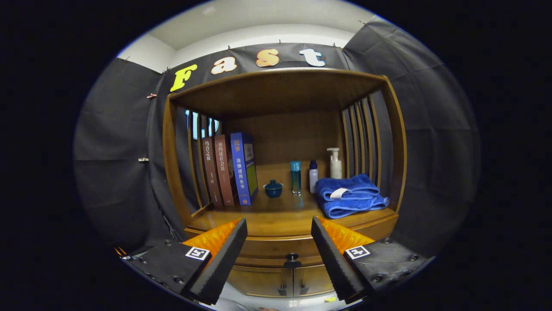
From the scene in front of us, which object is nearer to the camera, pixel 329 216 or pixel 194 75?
pixel 329 216

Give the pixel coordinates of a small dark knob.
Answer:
(292, 259)

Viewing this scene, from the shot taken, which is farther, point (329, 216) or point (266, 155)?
point (266, 155)

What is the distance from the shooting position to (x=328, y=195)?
0.385 m

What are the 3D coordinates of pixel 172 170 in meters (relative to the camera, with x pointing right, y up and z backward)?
(-0.263, -0.027, -0.275)

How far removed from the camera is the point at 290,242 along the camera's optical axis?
264 millimetres

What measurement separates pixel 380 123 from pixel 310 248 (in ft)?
3.104

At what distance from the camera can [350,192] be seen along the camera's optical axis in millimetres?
372

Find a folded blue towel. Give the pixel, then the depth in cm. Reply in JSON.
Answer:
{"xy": [349, 195], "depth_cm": 36.5}

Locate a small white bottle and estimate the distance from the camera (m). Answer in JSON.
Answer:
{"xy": [313, 176], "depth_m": 0.565}

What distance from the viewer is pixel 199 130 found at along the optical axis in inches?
17.54

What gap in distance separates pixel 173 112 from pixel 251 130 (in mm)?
404

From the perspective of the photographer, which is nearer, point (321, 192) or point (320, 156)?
point (321, 192)

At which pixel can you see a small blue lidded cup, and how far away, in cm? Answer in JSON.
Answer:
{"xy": [274, 188], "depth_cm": 55.0}

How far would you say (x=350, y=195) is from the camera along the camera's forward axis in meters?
0.367

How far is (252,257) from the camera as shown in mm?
274

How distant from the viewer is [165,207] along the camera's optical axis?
3.099ft

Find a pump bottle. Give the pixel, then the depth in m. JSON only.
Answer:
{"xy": [335, 163], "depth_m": 0.562}

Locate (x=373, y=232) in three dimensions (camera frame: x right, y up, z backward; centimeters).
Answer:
(23.9, -20.7, -25.2)

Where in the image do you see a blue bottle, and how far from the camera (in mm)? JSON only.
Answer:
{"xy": [296, 177], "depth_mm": 562}

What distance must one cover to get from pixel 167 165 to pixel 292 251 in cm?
37.7

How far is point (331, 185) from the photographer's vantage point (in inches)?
17.10

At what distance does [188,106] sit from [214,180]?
29.8 cm
